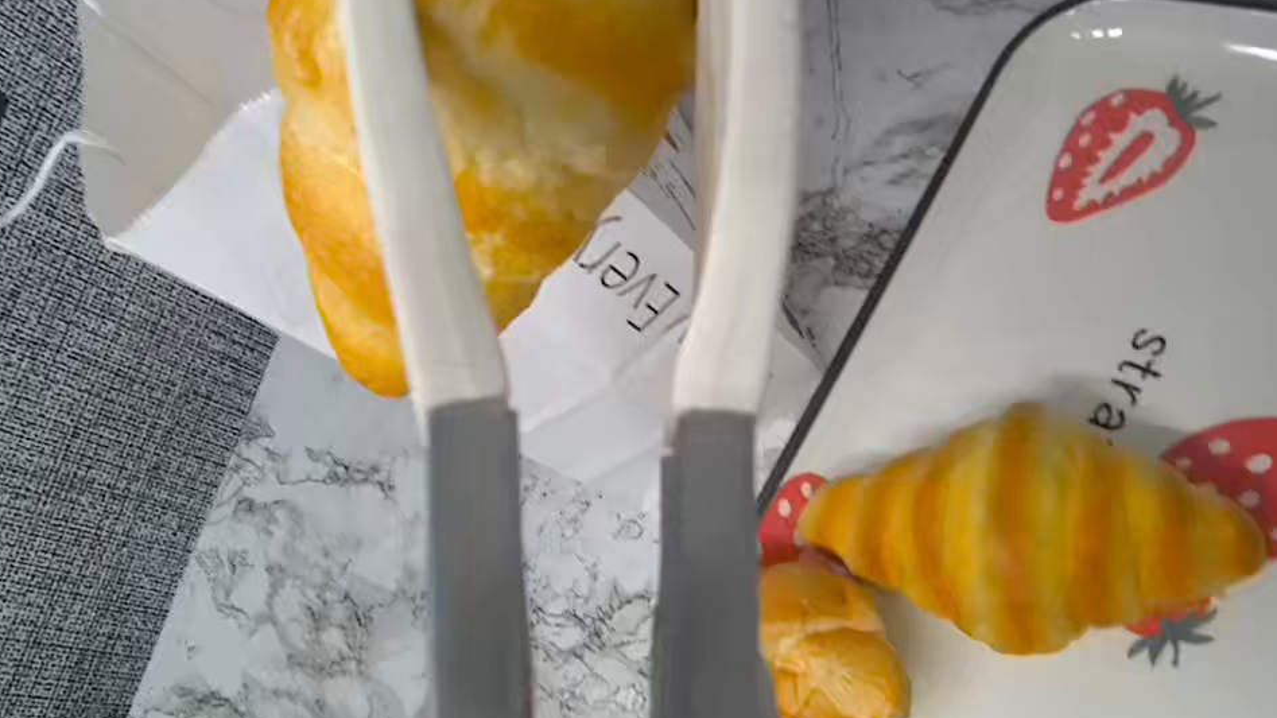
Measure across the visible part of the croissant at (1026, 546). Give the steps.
Real span: about 7.7 cm
Edges: (977, 639), (1089, 429)
Apparent span = sqrt((1089 - 977)^2 + (639 - 429)^2) = 238 px
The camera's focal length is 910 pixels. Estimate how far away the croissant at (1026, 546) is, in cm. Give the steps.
Depth = focal length * real span / apparent span = 910 * 7.7 / 238 = 29.4 cm
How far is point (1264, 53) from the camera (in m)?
0.347
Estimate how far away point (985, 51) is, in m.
0.422
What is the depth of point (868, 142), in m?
0.444
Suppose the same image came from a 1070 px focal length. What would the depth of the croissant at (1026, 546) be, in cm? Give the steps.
Depth = focal length * real span / apparent span = 1070 * 7.7 / 238 = 34.6 cm
